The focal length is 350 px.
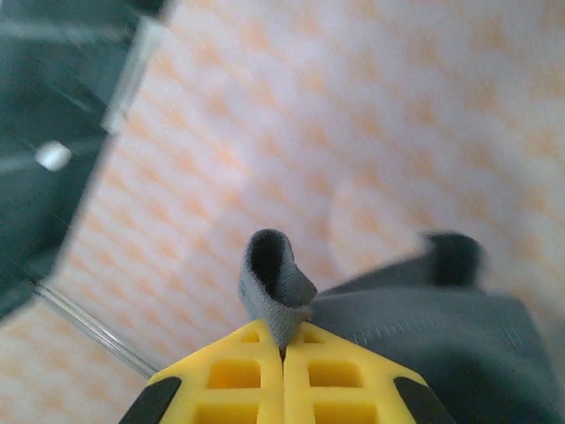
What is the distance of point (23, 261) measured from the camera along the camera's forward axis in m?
3.815

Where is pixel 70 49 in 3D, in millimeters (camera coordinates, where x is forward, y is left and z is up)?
(2595, 1640, 1216)

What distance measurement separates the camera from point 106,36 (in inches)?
94.82

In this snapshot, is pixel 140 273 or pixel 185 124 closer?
pixel 185 124

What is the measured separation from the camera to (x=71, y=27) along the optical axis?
7.027 feet

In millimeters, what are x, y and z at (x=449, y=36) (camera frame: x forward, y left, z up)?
(535, -256, 270)

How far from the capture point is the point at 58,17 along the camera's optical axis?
2.314 m

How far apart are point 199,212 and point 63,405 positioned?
554 millimetres

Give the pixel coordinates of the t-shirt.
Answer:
[425,327]

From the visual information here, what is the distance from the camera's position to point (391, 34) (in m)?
0.553

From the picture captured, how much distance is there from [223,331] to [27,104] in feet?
9.689

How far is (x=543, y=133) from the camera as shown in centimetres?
54.9

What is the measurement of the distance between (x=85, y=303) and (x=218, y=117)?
66.4 cm

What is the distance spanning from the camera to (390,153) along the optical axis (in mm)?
618

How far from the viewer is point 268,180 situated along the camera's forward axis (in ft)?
2.272

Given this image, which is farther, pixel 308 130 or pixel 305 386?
pixel 308 130

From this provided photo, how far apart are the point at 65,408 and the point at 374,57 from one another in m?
0.993

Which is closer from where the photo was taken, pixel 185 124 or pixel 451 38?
pixel 451 38
